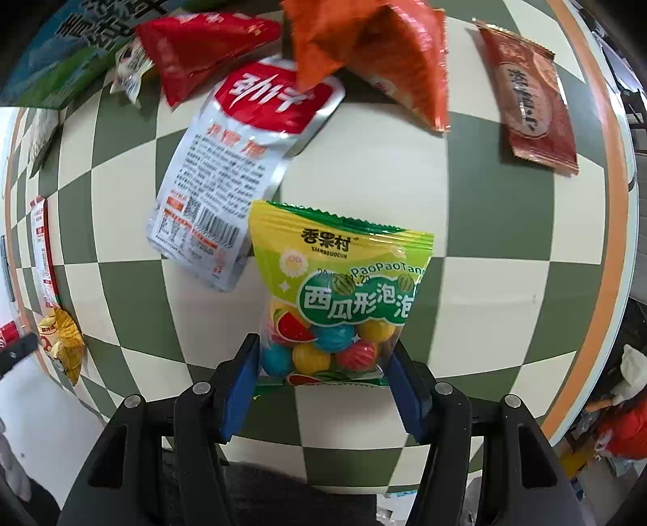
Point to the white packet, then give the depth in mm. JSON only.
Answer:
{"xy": [227, 182], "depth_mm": 116}

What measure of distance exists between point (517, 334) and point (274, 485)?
24.8 cm

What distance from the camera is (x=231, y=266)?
12.9cm

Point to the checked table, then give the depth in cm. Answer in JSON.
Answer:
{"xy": [485, 227], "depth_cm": 11.0}

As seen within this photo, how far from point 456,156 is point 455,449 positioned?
4.85 inches

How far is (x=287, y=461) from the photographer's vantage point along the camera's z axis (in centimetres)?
17.3

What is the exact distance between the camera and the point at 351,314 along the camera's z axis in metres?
0.08

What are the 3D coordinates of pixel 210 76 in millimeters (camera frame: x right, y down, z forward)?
(-65, -113, 98)

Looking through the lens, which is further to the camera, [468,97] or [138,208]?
[138,208]

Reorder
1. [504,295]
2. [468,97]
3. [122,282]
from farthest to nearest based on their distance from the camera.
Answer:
[122,282] > [504,295] > [468,97]

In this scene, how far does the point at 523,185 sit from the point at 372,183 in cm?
9.1

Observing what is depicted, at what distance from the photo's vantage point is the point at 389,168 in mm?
109

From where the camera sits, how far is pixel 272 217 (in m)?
0.08

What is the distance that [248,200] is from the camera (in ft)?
0.39

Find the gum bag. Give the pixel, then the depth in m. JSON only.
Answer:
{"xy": [338, 291], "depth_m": 0.082}

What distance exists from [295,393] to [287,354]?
7.3 centimetres

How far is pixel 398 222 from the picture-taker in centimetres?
11.5

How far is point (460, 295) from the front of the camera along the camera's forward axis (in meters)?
0.12

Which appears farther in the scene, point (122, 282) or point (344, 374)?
point (122, 282)

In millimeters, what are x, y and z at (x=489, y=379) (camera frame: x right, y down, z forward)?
(115, 74, 134)
